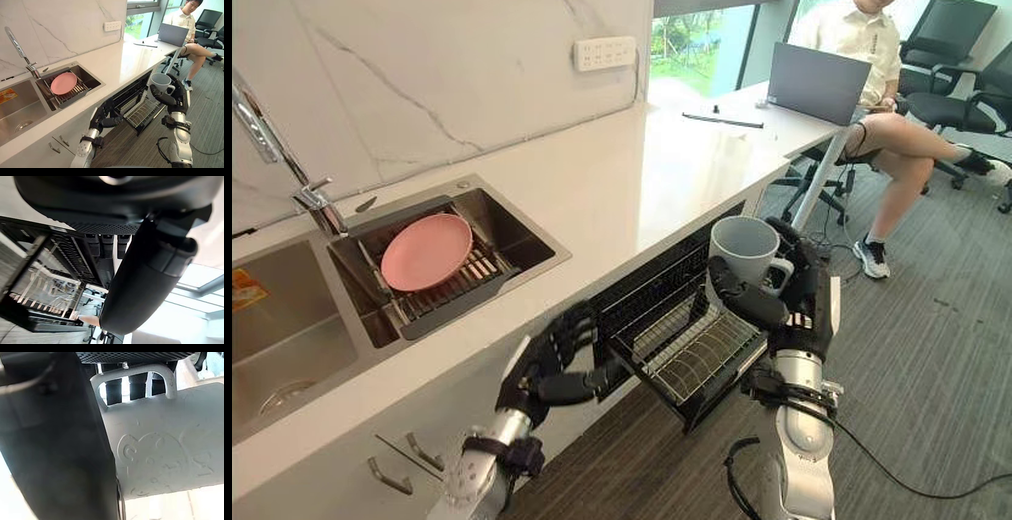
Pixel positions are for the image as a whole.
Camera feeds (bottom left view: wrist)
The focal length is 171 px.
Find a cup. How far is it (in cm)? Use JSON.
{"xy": [184, 442], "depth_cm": 9.1}
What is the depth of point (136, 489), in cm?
9.1
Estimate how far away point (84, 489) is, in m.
0.06
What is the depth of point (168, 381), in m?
0.10
